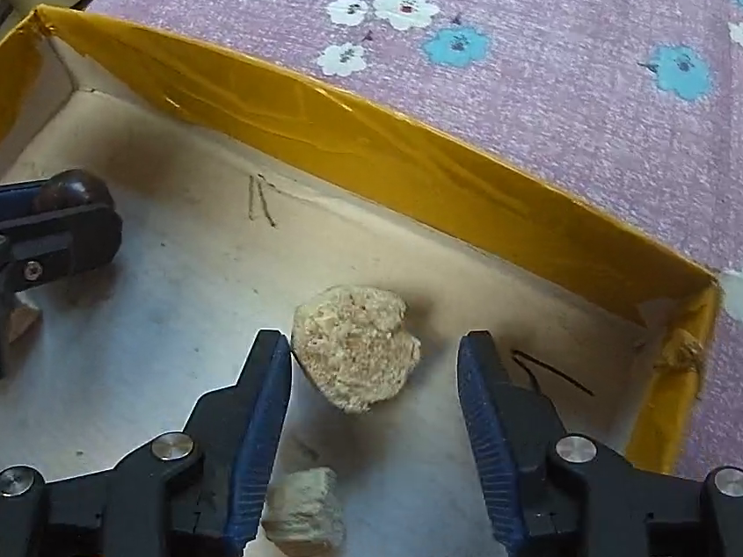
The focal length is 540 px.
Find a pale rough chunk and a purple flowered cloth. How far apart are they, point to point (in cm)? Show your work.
Pale rough chunk: at (355, 350), depth ~ 12.2 cm
Purple flowered cloth: at (648, 2), depth ~ 18.8 cm
Gap in the image plane ~ 16.5 cm
Depth gap = 18.8 - 12.2 = 6.6 cm
Straight-line distance = sqrt(gap in the image plane**2 + depth gap**2) = sqrt(16.5**2 + 6.6**2) = 17.8 cm
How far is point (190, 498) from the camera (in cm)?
6.9
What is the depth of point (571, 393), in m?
0.123
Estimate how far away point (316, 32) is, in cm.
20.4
